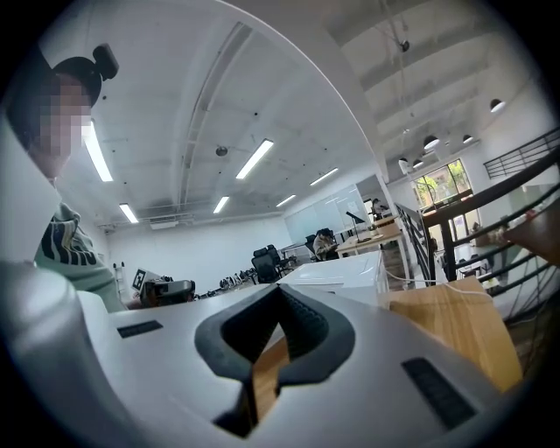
What's the distance from my viewpoint to the spot at <344, 107>?
[A] 8 ft
[B] 15 ft
[C] 29 ft
Answer: [A] 8 ft
So is the microwave at <346, 272> further from the camera than 4 ft, would you say?
[A] Yes
[B] No
Answer: [B] No
Pick the farther one: the spot at <162, 175> or the spot at <361, 146>.
[A] the spot at <162, 175>
[B] the spot at <361, 146>
Answer: [B] the spot at <361, 146>
Depth estimate for the spot at <211, 118>, please.
[A] 2 ft
[B] 4 ft
[C] 6 ft
Answer: [C] 6 ft
What depth would a depth sensor at the camera report for the spot at <299, 156>?
[A] 14 ft
[B] 21 ft
[C] 31 ft
[D] 47 ft
Answer: [A] 14 ft
